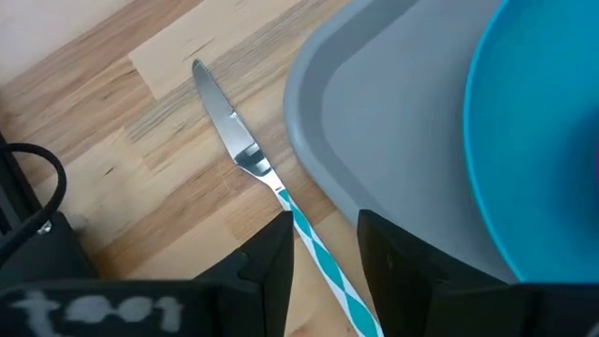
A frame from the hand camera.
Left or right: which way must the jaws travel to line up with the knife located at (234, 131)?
Left.
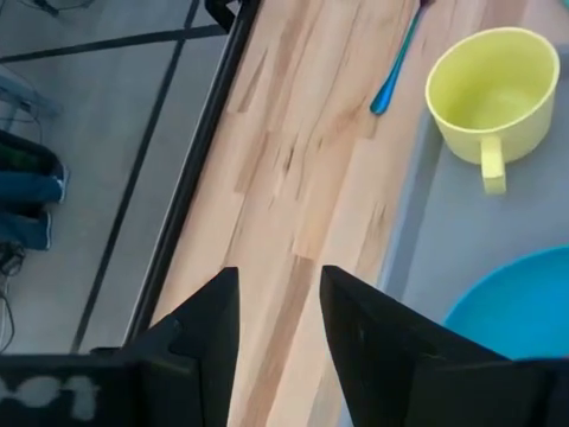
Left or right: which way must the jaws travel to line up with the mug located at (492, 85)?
Right.
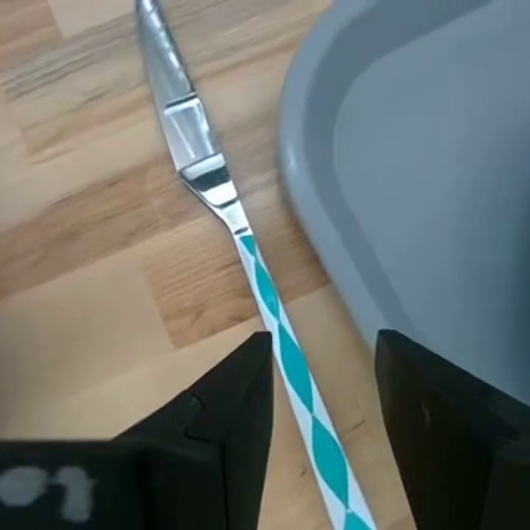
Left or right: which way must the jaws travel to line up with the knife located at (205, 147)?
Left.
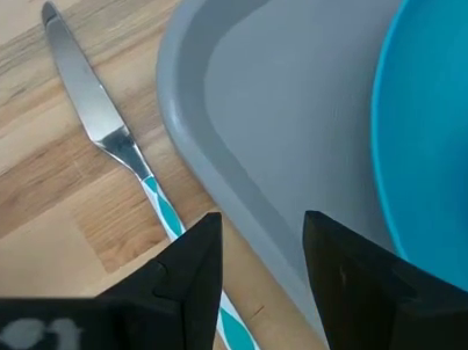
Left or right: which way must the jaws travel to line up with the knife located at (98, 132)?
Left.
